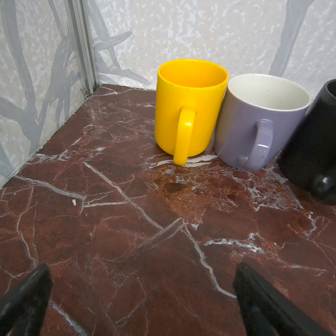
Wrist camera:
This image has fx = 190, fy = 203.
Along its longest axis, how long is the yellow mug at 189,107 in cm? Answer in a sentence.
Measured along its longest side, the yellow mug at 189,107 is about 13.3 centimeters.
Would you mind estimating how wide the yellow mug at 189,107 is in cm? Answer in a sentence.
The yellow mug at 189,107 is roughly 7.3 centimeters across.
